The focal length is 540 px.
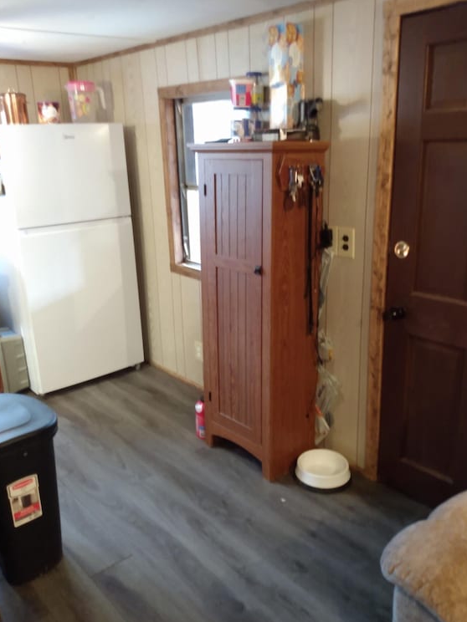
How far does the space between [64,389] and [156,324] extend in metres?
0.76

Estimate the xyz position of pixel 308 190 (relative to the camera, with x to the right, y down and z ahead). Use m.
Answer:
(0.32, -0.52, 2.35)

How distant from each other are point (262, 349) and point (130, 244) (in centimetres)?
162

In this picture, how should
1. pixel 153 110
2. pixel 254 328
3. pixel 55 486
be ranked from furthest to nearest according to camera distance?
pixel 153 110, pixel 254 328, pixel 55 486

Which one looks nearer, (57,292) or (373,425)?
(373,425)

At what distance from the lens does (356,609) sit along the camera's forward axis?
192 centimetres

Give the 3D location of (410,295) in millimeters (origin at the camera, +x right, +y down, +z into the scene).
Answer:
(739, -65, 2272)

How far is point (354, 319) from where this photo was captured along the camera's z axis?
254cm

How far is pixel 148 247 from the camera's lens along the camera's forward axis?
150 inches

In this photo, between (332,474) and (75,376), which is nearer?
(332,474)

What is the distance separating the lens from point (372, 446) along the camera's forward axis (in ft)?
8.48

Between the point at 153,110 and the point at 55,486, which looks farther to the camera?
the point at 153,110

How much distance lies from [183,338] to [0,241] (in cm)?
132

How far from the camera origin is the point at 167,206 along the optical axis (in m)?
3.49

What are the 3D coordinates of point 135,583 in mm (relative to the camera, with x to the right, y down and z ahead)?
(-370, 1034, 2060)

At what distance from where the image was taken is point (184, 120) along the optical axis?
3390mm

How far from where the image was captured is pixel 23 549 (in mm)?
2033

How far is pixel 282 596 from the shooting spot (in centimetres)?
198

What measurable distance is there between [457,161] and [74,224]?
7.65ft

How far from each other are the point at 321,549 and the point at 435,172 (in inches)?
61.7

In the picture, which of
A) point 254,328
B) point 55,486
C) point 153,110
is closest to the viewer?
point 55,486

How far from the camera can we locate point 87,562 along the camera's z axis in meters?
2.16

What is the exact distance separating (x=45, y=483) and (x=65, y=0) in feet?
6.36
